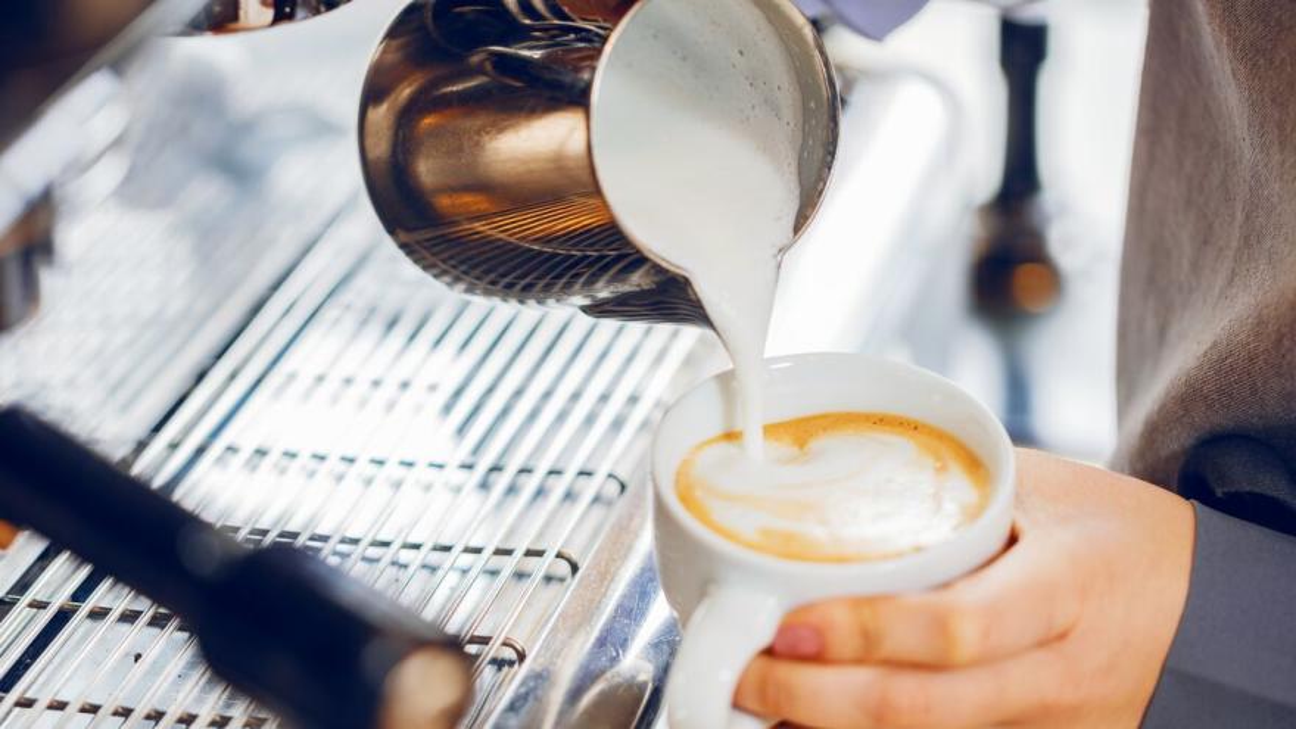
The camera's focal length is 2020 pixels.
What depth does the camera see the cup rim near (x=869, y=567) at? I'd estimate 0.485 m.
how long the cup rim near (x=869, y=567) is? Maybe 0.088 m.
